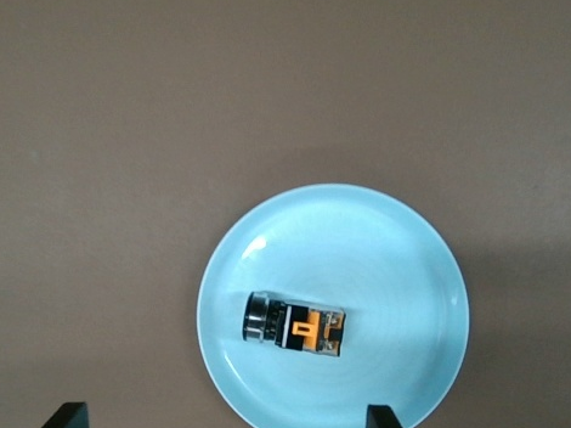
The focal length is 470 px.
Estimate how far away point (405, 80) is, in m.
0.34
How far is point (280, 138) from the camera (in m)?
0.34
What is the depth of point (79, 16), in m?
0.35
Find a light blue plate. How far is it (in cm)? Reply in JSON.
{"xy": [348, 247], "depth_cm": 33.6}
